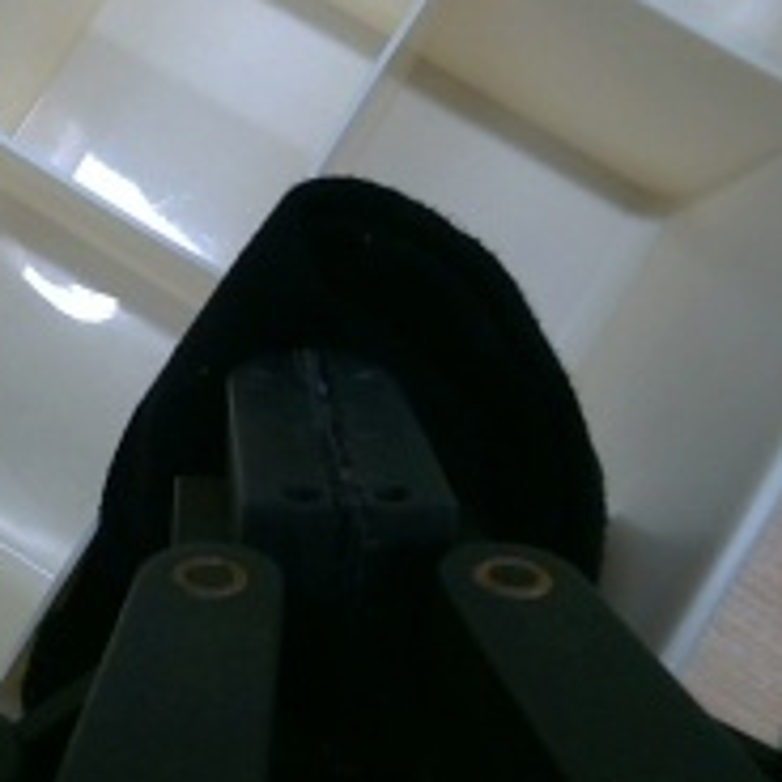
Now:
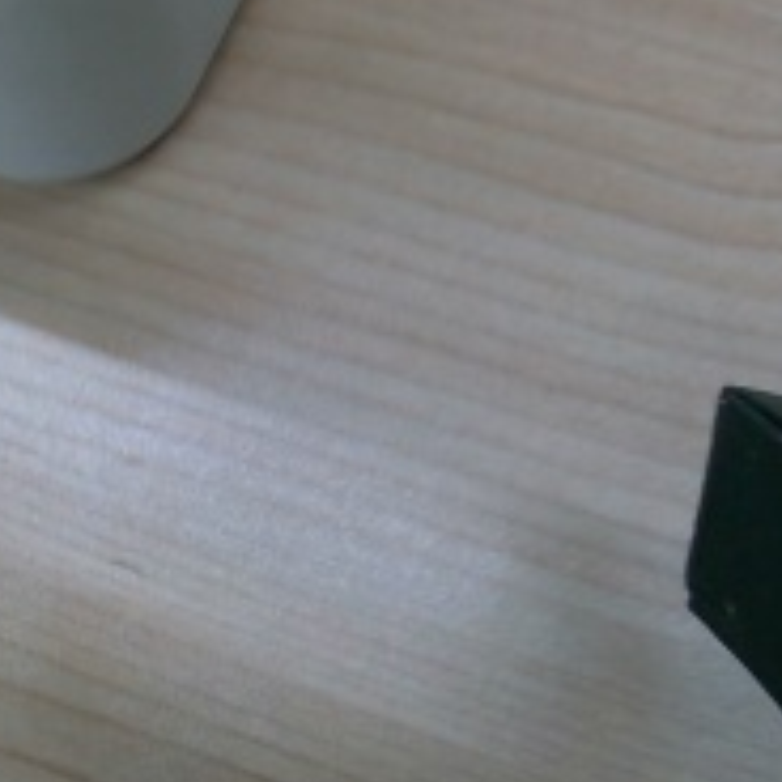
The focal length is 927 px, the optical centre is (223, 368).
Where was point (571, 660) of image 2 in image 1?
out of view
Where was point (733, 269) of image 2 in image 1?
out of view
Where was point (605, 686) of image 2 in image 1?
out of view
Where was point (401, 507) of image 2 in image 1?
out of view
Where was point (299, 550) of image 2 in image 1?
out of view
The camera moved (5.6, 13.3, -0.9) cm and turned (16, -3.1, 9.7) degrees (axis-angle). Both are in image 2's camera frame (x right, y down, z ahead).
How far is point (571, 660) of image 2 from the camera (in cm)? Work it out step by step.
Match in image 1: out of view, so can't triangulate
Estimated depth ≈ 11.9 cm
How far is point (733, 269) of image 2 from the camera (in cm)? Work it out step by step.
Match in image 1: out of view, so can't triangulate
Estimated depth ≈ 13.4 cm
